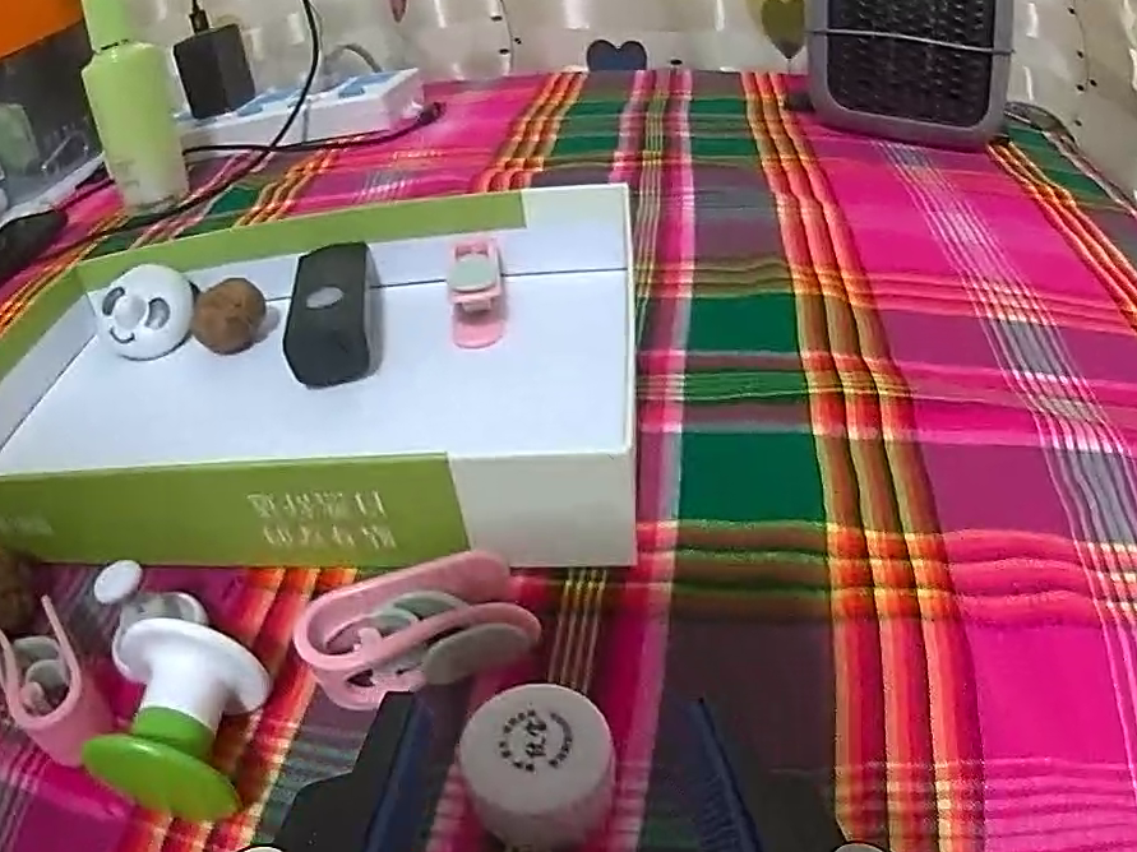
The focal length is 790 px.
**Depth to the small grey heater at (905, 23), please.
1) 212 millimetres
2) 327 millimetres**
2

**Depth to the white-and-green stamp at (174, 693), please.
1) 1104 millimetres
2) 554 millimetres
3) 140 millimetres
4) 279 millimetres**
3

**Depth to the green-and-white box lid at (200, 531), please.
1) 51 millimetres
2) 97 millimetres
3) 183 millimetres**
3

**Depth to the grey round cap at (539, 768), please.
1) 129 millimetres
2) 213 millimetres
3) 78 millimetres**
1

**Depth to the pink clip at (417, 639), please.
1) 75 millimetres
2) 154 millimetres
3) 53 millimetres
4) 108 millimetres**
2

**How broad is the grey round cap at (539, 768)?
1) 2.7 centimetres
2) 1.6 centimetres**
1

